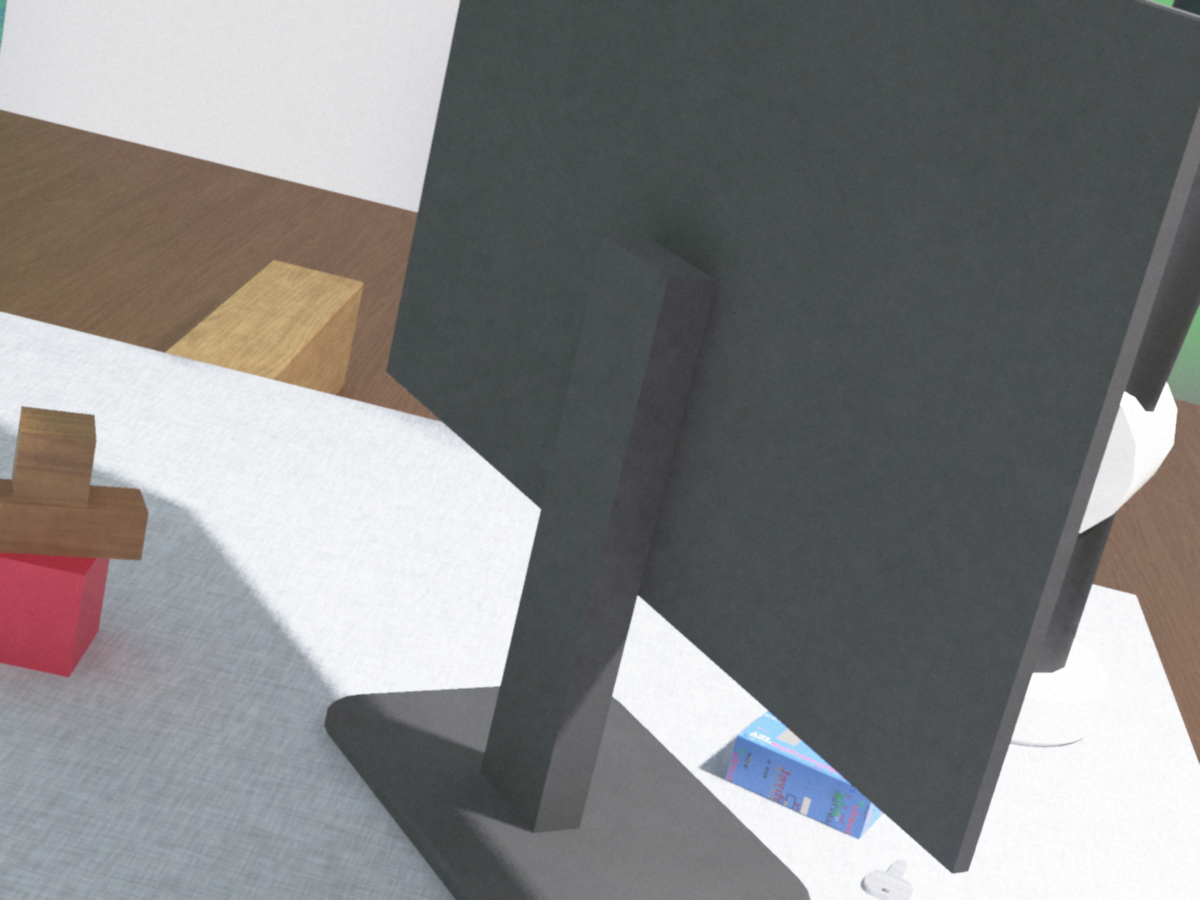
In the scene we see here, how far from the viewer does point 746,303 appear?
2.799ft

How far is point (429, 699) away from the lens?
1.04 meters

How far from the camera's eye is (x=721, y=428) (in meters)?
0.87

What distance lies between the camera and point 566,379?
97.4 centimetres

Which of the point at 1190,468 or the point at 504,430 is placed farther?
the point at 1190,468

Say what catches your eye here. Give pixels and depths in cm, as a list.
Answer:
- cube [54, 457]: 98.1 cm

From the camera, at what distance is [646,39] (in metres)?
0.92

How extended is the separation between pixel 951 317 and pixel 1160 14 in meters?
0.14

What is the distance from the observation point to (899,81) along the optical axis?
77.3 cm

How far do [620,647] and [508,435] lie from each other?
0.480 feet

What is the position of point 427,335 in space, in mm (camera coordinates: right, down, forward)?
(-92, -61, 1095)

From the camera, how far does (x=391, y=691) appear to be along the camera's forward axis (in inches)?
41.94

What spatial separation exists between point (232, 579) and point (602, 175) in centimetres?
35.1

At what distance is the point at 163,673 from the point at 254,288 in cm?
265.9

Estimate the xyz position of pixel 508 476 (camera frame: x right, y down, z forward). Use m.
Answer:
(-0.046, 0.013, 1.019)

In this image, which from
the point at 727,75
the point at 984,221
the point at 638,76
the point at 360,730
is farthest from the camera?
the point at 360,730

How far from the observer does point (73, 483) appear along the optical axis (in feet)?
3.24

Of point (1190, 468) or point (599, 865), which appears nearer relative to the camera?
point (599, 865)
